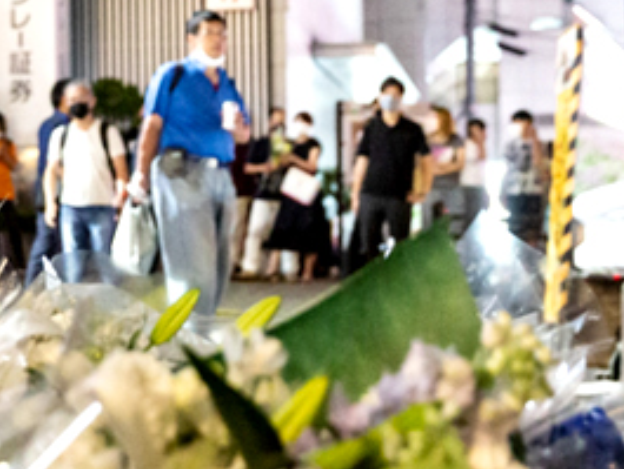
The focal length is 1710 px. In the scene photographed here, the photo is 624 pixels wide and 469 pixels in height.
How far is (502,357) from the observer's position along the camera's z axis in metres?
1.55

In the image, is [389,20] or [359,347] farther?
[389,20]

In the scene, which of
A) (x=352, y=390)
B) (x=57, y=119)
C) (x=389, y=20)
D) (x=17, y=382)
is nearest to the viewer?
(x=352, y=390)

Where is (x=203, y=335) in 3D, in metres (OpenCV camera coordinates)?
(-0.14, 0.13, 2.16)

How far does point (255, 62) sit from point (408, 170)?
839 cm

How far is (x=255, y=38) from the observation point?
73.8 ft

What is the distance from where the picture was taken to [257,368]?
1559mm

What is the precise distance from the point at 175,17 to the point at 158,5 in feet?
0.89

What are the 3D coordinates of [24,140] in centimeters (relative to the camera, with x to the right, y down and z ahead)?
(-339, -111, 2000)

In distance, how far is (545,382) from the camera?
5.20 ft

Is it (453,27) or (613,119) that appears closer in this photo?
(453,27)

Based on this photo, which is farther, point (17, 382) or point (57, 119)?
point (57, 119)

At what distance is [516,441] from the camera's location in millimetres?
1572

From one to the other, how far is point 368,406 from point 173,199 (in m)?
7.42

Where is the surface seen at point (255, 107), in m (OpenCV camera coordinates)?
(-0.74, -1.67, 22.49)

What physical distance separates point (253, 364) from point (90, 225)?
9.40 m

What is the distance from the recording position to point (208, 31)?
29.5 ft

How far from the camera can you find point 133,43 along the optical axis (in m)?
22.3

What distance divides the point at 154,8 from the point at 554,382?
20816 mm

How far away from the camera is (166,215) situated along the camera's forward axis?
8.96 metres

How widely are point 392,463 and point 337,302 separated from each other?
36cm

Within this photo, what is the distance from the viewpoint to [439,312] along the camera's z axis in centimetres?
172

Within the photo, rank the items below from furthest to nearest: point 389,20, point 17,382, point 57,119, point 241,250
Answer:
point 389,20 > point 241,250 > point 57,119 > point 17,382
